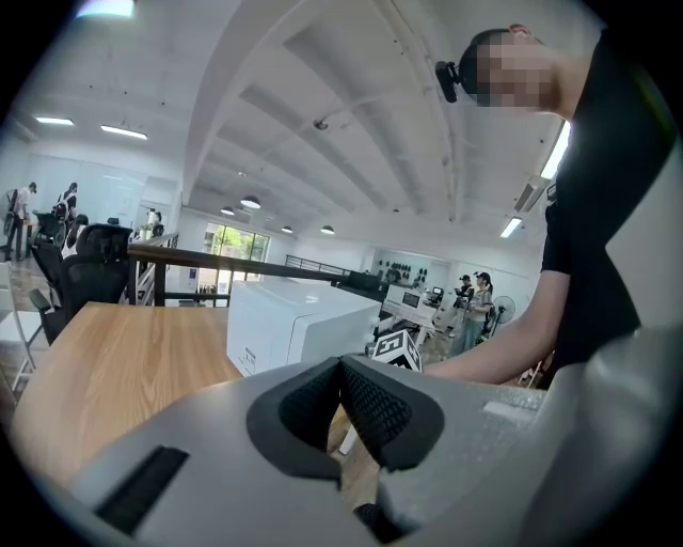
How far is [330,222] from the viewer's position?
6276 mm

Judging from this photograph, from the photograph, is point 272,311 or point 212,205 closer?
point 272,311

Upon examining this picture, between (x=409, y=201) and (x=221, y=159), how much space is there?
5.730 metres

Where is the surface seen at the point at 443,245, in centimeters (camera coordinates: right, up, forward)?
(330.6, 97.7, 467.6)

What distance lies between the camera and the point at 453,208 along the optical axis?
11.992ft

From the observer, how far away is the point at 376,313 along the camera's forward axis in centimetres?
61.6

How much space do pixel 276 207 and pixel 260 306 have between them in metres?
6.866

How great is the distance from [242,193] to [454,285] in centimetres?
826.2

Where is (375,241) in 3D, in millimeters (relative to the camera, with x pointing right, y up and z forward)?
(1198, 1184, 5587)

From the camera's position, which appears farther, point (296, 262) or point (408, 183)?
point (296, 262)

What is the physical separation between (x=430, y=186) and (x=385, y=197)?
1602 mm

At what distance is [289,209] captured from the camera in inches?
246.57

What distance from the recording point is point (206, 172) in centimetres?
392.0

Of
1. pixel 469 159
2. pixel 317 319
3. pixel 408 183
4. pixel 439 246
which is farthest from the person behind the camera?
pixel 439 246

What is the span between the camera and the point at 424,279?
5.208 m

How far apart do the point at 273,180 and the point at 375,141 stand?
3.543 metres

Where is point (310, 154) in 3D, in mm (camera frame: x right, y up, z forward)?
(-755, 2916, 3317)

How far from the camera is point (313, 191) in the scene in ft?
16.467

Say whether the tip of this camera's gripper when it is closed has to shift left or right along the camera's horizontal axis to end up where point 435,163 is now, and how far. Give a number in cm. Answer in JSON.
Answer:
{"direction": "right", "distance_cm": 193.4}

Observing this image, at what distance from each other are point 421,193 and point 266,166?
14.531 feet

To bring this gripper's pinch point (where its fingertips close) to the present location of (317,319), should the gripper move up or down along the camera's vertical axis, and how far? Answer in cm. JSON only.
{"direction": "down", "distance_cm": 3.0}

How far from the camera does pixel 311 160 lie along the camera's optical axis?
356.3cm

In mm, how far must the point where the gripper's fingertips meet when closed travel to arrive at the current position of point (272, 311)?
245

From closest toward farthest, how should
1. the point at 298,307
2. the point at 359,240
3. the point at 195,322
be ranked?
the point at 298,307, the point at 195,322, the point at 359,240

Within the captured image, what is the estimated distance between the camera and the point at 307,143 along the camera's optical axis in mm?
2848

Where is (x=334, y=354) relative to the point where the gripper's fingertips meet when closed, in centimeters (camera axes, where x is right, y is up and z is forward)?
(-2.5, -14.3, 26.7)

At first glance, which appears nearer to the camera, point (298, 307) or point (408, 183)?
point (298, 307)
